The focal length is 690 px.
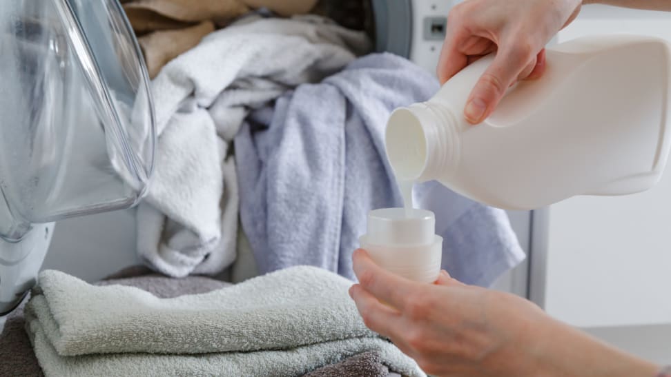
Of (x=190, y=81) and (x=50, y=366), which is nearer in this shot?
(x=50, y=366)

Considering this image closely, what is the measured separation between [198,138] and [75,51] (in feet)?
1.37

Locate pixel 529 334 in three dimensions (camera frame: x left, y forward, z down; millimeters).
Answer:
(-126, 448, 95)

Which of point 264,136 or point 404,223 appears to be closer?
point 404,223

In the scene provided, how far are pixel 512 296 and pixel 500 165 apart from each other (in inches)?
6.4

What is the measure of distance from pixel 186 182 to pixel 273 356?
0.42 meters

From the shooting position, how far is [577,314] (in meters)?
1.16

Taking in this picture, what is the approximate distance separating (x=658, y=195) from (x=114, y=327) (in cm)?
91

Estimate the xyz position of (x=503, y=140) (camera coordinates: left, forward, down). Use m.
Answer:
(-0.15, 0.60, -0.04)

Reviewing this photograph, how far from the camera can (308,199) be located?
959 mm

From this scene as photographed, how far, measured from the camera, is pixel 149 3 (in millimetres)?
1130

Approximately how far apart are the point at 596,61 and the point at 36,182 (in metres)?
0.53

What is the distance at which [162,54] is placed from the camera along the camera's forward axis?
1.08 meters

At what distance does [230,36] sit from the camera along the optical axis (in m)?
1.09

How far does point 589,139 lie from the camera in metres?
0.64

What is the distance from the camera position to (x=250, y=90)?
109 centimetres

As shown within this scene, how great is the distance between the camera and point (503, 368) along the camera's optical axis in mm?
458

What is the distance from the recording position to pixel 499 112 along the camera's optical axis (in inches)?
24.0

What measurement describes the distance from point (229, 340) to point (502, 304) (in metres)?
0.24

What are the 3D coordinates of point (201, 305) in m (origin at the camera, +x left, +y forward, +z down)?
(0.14, 0.69, 0.12)

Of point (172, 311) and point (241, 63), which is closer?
point (172, 311)
